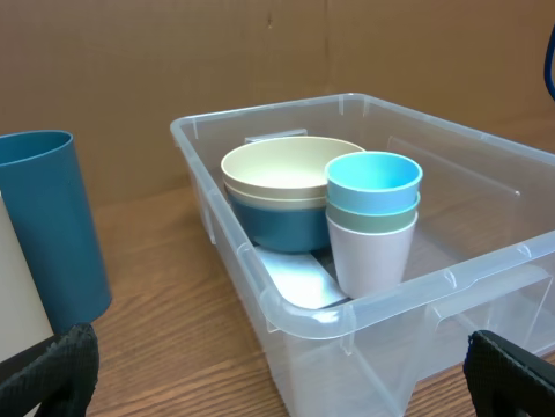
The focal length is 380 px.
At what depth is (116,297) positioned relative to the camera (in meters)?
0.39

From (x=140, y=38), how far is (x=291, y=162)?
10.56 inches

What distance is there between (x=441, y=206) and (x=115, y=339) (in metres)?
0.36

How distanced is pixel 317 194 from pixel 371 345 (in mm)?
181

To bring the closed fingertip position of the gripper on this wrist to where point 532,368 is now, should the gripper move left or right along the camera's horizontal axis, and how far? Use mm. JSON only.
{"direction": "right", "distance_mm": 49}

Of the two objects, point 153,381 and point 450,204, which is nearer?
point 153,381

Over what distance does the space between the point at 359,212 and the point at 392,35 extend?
0.50 metres

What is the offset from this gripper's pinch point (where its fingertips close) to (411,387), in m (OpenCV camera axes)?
(0.084, 0.080, 0.140)

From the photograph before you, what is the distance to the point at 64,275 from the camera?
32.8 cm

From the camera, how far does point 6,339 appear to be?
225 mm

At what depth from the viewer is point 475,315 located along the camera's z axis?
0.23 meters

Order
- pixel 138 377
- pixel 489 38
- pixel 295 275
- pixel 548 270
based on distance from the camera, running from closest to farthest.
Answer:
pixel 548 270 → pixel 138 377 → pixel 295 275 → pixel 489 38

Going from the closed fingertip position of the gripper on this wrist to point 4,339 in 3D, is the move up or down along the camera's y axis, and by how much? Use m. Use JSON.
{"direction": "down", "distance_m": 0.044}

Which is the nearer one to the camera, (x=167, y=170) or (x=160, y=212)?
(x=160, y=212)

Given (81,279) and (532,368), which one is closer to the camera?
(532,368)

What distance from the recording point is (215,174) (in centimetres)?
50.7

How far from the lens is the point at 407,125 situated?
44.9 cm

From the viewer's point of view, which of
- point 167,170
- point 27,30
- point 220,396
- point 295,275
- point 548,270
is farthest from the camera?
point 167,170

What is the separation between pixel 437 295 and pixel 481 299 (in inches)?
1.67

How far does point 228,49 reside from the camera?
55.9 cm

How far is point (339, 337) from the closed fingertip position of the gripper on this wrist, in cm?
9.1

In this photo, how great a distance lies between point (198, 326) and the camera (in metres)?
0.34

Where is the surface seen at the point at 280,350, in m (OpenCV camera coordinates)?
(0.002, 0.086, 0.227)

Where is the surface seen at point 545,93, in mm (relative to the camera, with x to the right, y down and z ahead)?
(638, -274, 873)

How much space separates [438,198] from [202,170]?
27.1 cm

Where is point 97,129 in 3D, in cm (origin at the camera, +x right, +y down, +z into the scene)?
(-25.5, -11.3, 53.7)

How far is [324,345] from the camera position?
185mm
